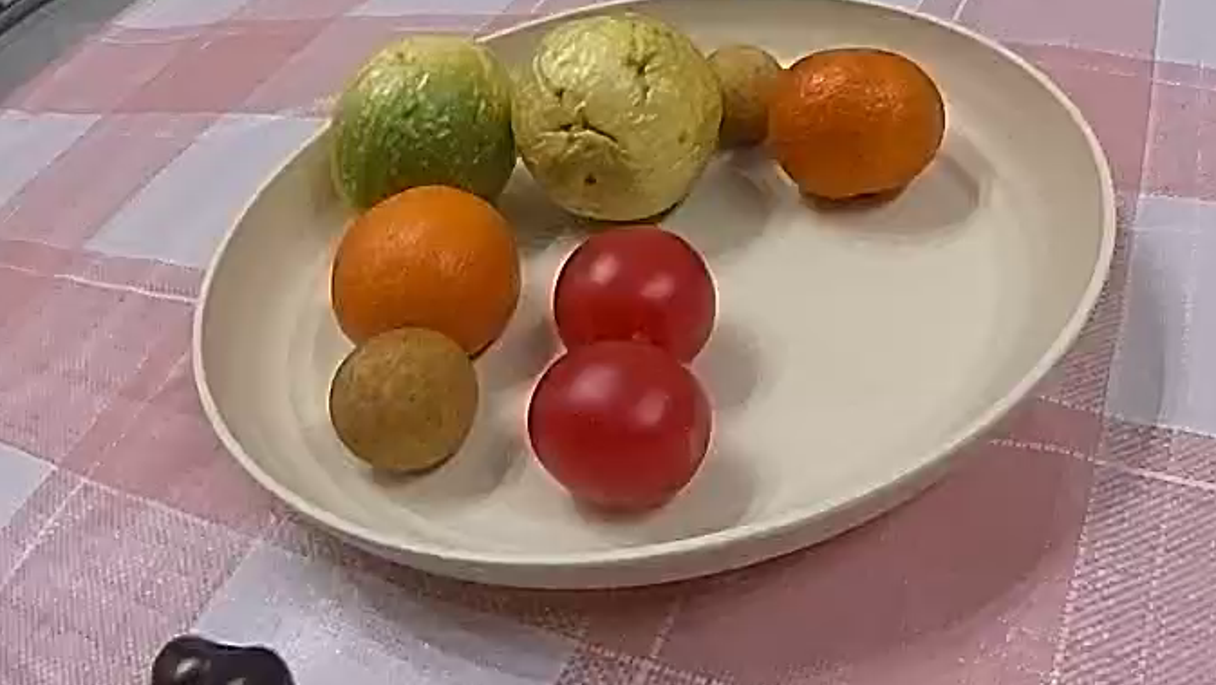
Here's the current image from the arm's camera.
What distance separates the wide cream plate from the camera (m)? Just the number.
0.222
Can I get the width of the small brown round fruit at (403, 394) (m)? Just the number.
0.028
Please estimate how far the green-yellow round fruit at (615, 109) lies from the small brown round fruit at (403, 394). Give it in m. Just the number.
0.077
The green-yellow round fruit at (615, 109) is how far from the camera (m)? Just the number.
0.226
